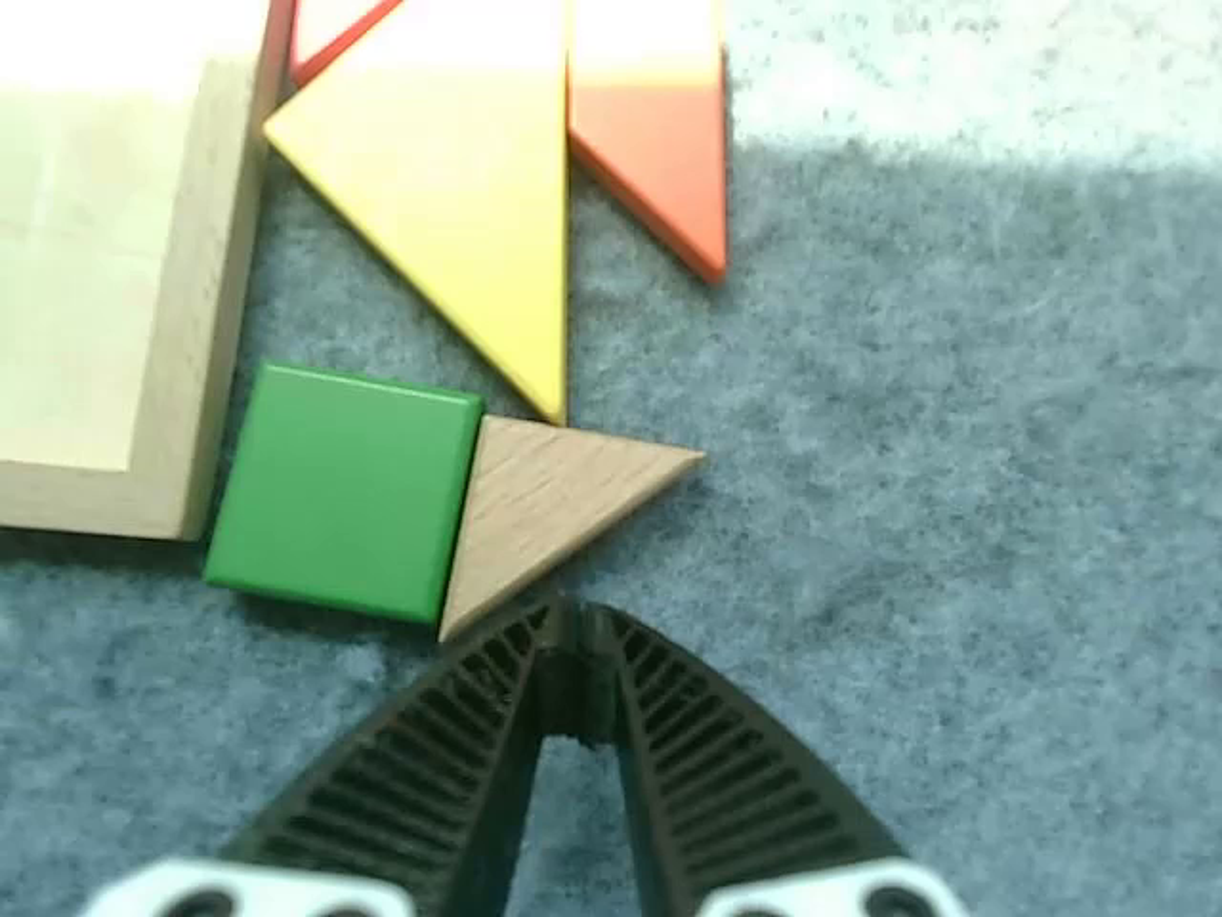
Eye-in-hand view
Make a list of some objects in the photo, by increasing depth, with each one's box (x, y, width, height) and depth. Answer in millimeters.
- green square block: [204, 363, 279, 260], 128 mm
- wooden triangle block: [439, 415, 264, 225], 129 mm
- yellow triangle block: [265, 0, 302, 424], 138 mm
- wooden triangle block: [569, 0, 158, 283], 140 mm
- wooden tray: [0, 0, 292, 539], 143 mm

